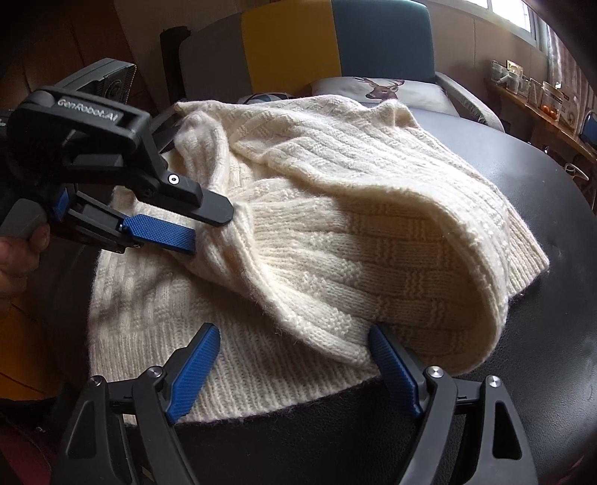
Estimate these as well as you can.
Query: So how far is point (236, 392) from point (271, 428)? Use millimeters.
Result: I get 27 mm.
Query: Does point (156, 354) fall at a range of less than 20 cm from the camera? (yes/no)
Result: yes
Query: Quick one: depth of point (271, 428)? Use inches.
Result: Close to 4 in.
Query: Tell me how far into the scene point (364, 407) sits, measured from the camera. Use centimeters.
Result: 9 cm, roughly.
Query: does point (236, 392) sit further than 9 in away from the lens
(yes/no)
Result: no
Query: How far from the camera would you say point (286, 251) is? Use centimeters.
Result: Somewhere near 13 cm.
